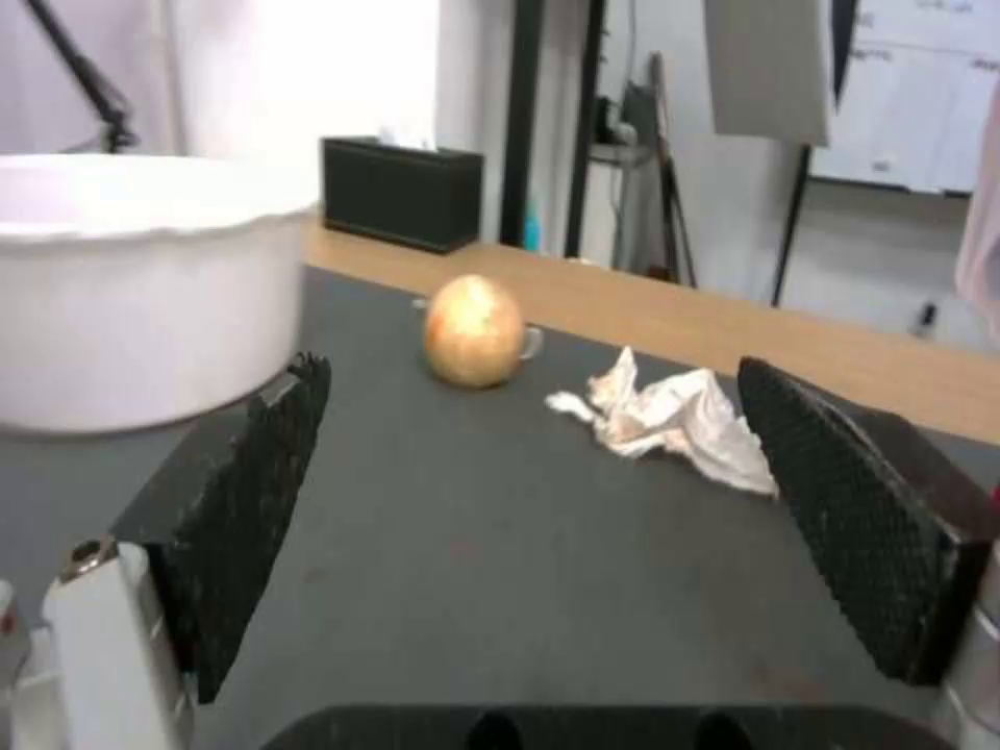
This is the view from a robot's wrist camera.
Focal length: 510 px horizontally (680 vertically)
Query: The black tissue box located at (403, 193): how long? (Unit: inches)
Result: about 9.0in
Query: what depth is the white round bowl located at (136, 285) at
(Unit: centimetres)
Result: about 26.1cm
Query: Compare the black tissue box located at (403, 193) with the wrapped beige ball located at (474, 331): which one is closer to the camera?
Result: the wrapped beige ball
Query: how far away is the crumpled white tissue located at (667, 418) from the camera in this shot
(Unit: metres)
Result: about 0.328m
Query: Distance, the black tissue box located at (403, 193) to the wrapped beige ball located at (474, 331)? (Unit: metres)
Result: about 0.385m
